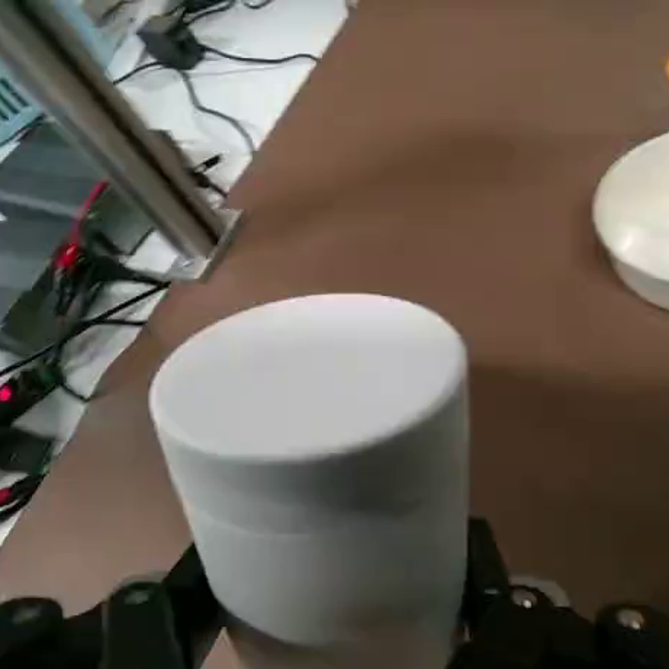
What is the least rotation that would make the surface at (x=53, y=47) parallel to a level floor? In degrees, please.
89
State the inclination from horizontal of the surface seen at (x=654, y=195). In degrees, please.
57
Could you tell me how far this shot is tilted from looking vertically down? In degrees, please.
42
